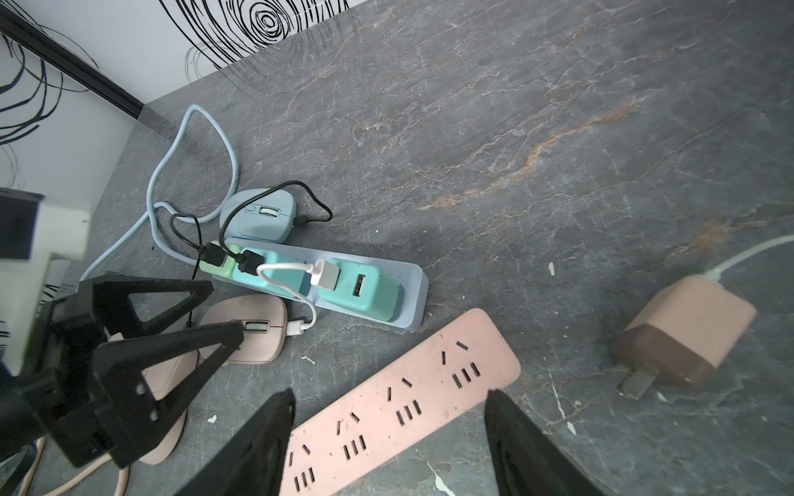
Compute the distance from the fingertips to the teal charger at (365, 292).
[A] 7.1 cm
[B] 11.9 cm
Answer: A
